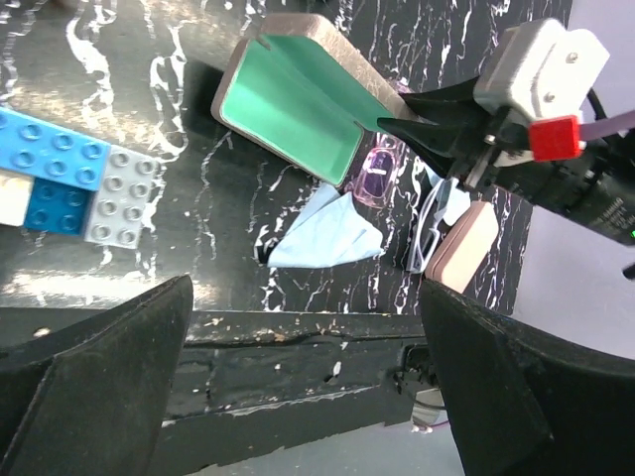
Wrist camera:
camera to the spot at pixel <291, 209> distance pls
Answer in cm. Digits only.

38.9

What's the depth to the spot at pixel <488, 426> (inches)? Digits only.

3.7

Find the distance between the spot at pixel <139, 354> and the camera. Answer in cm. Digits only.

10.4

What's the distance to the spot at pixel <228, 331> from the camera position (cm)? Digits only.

37.6

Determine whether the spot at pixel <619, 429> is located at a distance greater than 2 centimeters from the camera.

Yes.

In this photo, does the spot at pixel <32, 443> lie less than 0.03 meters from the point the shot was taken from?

No.

